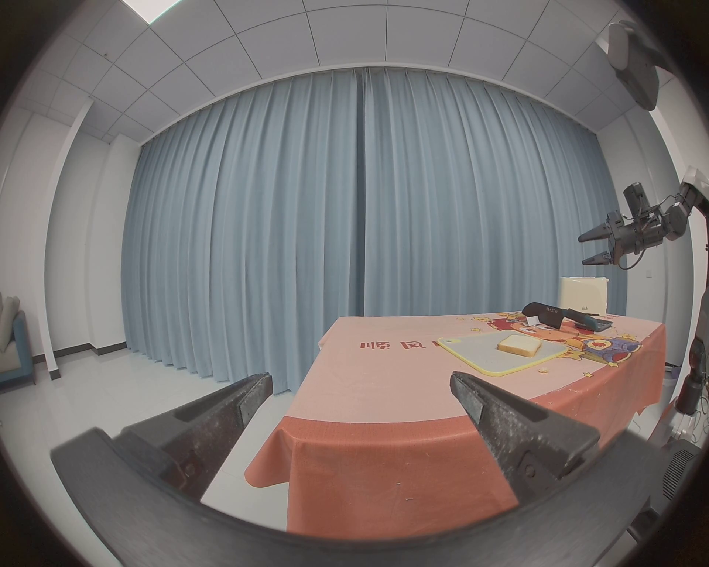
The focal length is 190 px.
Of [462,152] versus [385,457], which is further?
[462,152]

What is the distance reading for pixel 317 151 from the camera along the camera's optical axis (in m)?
1.23

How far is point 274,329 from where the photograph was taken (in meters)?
1.30

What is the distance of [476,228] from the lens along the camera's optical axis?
1154 millimetres

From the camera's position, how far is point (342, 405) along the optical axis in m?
0.20

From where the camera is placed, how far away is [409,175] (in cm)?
121.5

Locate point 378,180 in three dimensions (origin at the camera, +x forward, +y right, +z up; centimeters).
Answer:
(120.3, 16.4, 69.2)

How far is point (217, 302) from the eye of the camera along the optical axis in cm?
131.7

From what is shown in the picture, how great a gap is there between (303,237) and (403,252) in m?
0.66

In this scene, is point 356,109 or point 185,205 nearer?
point 356,109

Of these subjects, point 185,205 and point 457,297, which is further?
point 185,205

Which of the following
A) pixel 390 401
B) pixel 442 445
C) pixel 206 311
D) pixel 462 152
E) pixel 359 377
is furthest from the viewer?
pixel 206 311

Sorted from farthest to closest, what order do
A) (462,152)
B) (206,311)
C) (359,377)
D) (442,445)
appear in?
1. (206,311)
2. (462,152)
3. (359,377)
4. (442,445)

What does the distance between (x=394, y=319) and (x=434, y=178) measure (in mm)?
1069

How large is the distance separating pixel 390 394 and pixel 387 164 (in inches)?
54.74

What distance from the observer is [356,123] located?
47.70 inches

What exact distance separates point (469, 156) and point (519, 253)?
0.81 metres

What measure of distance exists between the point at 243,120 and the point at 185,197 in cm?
88.8

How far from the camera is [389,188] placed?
1.21 meters

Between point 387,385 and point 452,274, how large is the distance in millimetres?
1120

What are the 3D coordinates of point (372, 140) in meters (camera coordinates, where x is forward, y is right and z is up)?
(1.185, 0.129, 1.022)

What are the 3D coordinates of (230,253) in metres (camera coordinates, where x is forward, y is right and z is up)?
(1.302, -0.943, 0.222)

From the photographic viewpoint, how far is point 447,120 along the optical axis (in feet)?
3.81
